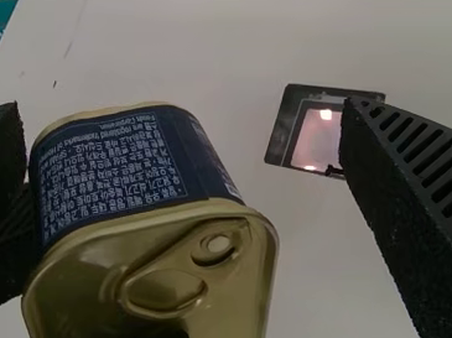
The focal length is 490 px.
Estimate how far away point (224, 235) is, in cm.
10.8
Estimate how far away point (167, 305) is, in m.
0.114
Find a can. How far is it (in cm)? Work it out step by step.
Position in the image: (154, 239)
Opposite edges: (44, 252), (273, 264)
Size in pixels = √((273 - 44)² + (264 - 252)²) = 229 px
Physical size ≈ 5.3 cm
Depth = focal length × physical size / size in pixels = 490 × 5.3 / 229 = 11.3 cm
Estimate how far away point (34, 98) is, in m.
0.453
